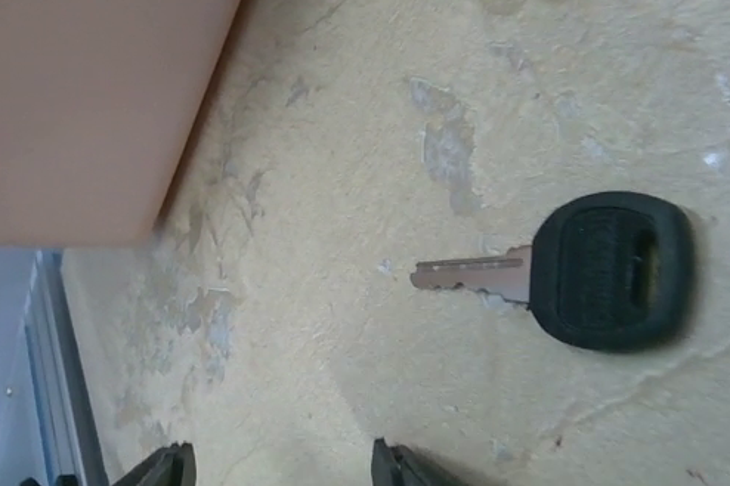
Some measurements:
With respect to the gripper tips, the lateral displacement of the key is 53 millimeters right.
The depth at the key is 107 millimeters.
